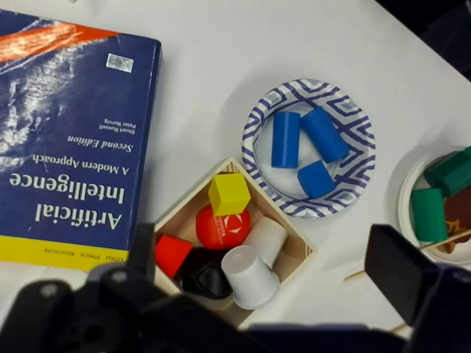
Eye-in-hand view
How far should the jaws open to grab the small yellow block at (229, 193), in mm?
Something like 40 millimeters.
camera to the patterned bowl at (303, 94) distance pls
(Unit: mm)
Roughly 440 millimeters from the viewpoint.
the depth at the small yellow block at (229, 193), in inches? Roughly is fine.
Approximately 15 inches.
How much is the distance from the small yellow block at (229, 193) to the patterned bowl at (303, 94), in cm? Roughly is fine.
Close to 15 centimeters.
